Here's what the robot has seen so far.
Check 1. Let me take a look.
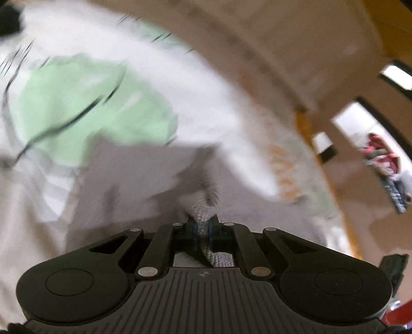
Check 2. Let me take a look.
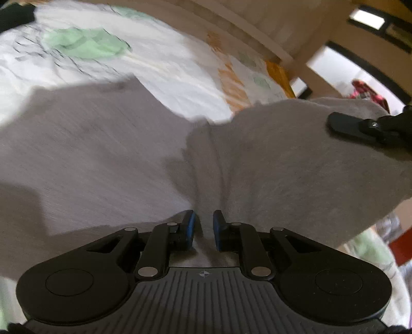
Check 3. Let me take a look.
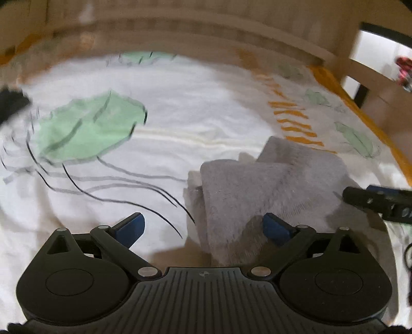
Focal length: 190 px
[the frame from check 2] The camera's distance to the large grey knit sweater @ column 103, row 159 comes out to 134 mm.
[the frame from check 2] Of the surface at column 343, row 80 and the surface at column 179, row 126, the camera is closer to the surface at column 179, row 126.
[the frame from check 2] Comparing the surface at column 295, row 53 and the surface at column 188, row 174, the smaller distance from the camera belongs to the surface at column 188, row 174.
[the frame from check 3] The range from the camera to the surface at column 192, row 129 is 290 mm.
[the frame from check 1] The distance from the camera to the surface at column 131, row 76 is 273 mm.
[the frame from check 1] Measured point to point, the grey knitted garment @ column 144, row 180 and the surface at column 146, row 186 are 6 mm apart.
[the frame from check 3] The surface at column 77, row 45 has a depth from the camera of 641 mm.
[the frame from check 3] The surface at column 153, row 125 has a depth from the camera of 289 mm.
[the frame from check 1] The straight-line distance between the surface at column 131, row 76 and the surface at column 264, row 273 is 322 mm.
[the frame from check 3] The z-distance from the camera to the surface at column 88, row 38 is 660 mm.
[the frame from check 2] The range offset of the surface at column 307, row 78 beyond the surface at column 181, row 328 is 882 mm.
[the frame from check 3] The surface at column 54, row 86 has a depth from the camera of 360 mm.
